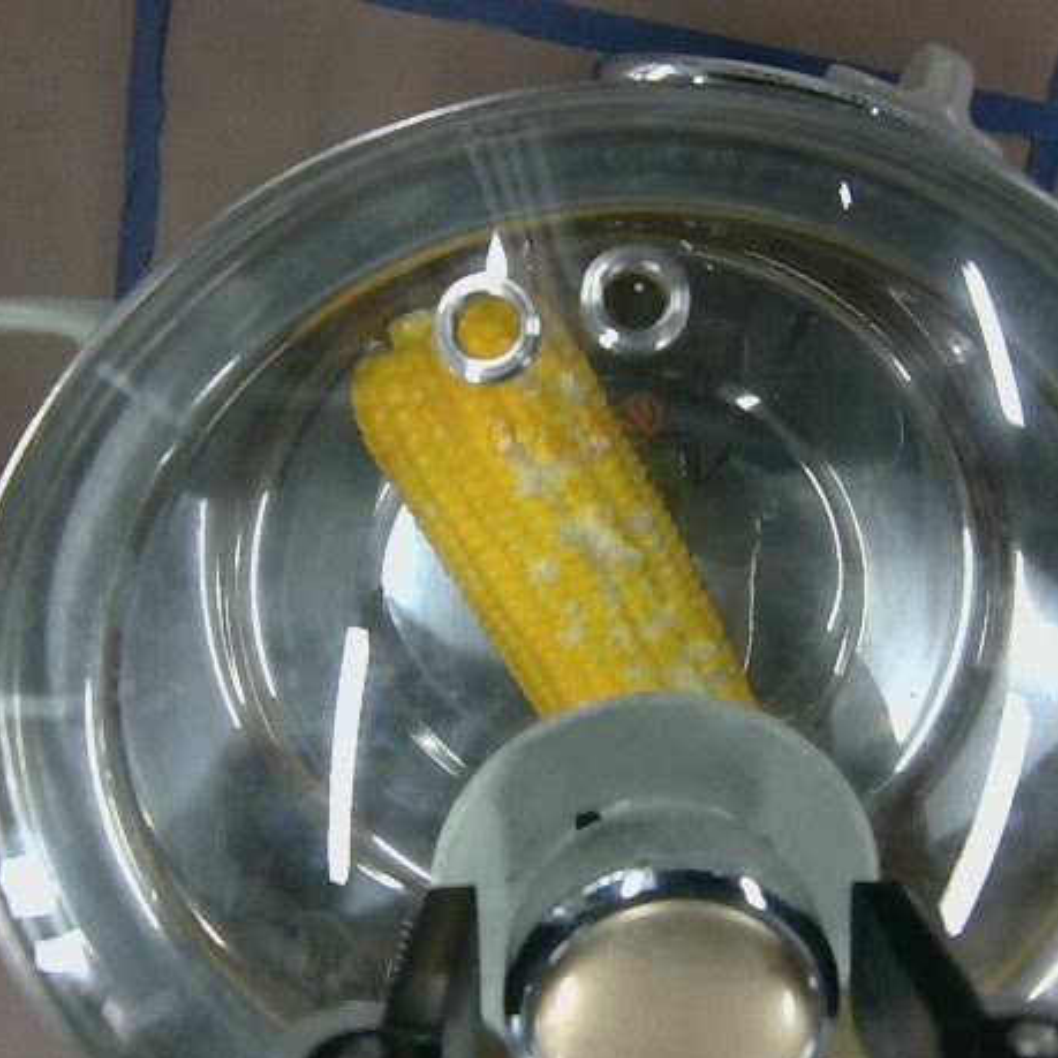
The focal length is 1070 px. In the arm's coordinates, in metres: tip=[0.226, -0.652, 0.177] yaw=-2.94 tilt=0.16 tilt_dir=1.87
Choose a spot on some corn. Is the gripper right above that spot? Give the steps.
Corn: at (524, 485)
Spot straight below the gripper: (664, 946)
Gap right in the image ≈ -0.023 m
Gap up in the image ≈ 0.055 m
Image right, in the arm's axes = (cos(yaw), sin(yaw)) = (cos(-2.94), sin(-2.94)) = (-0.980, -0.200)
Image up, in the arm's axes = (-sin(yaw), cos(yaw)) = (0.200, -0.980)
Move = gap right × image right + gap up × image up = -0.023 × (-0.980, -0.200) + 0.055 × (0.200, -0.980) = (0.034, -0.049) m
Target = tip + move = (0.226, -0.652) + (0.034, -0.049) = (0.260, -0.701) m
Length of the move = √(0.034² + (-0.049)²) = 0.060 m
Lined up (within 0.02 m)? 0.060 ≥ 0.02, so no
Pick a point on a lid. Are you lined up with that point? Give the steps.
Lid: at (960, 482)
Spot straight below the gripper: (664, 946)
Gap right in the image ≈ 0.080 m
Gap up in the image ≈ 0.048 m
Image right, in the arm's axes = (cos(yaw), sin(yaw)) = (cos(-2.94), sin(-2.94)) = (-0.980, -0.200)
Image up, in the arm's axes = (-sin(yaw), cos(yaw)) = (0.200, -0.980)
Move = gap right × image right + gap up × image up = 0.080 × (-0.980, -0.200) + 0.048 × (0.200, -0.980) = (-0.069, -0.063) m
Target = tip + move = (0.226, -0.652) + (-0.069, -0.063) = (0.157, -0.715) m
Length of the move = √((-0.069)² + (-0.063)²) = 0.093 m
Lined up (within 0.02 m)? 0.093 ≥ 0.02, so no
